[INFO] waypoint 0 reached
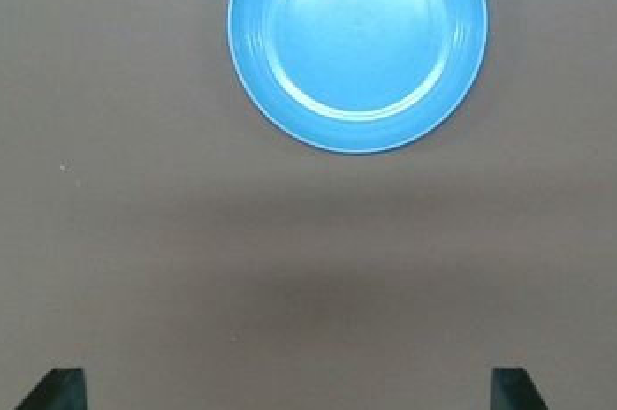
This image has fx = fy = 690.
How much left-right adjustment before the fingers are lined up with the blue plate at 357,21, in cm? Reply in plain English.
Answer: Roughly 2.8 centimetres to the right for the blue plate at 357,21.
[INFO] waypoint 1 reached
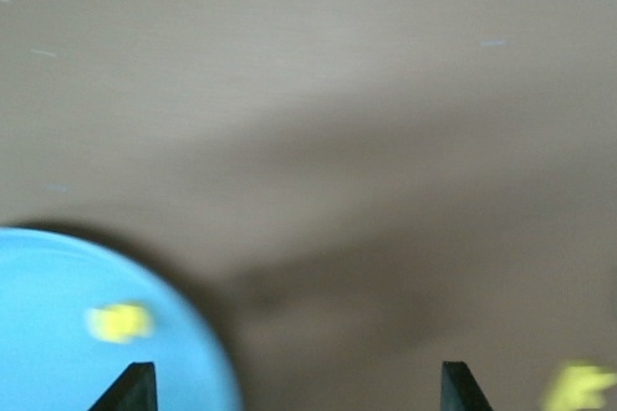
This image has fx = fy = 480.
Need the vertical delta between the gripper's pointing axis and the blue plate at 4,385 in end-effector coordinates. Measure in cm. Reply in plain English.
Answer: Approximately 5.0 centimetres down.
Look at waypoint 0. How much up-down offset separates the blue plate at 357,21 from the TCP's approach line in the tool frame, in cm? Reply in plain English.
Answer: 10.9 centimetres up in the tool frame.
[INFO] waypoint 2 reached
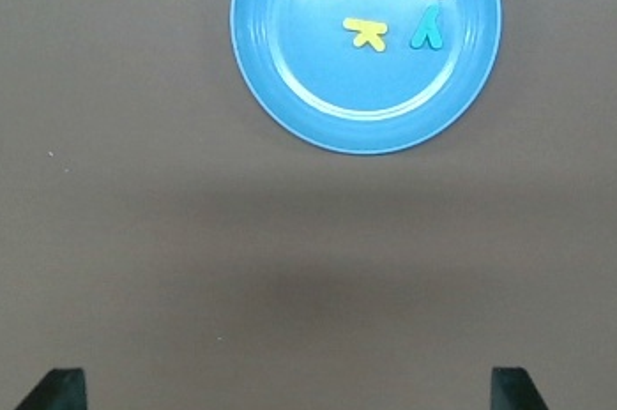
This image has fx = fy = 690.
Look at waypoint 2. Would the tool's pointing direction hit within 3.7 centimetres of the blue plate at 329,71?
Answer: no
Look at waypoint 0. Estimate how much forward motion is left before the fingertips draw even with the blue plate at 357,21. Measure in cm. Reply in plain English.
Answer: Looks like 38.4 centimetres.
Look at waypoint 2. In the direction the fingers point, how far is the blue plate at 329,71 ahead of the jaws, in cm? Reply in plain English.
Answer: About 36.4 centimetres.
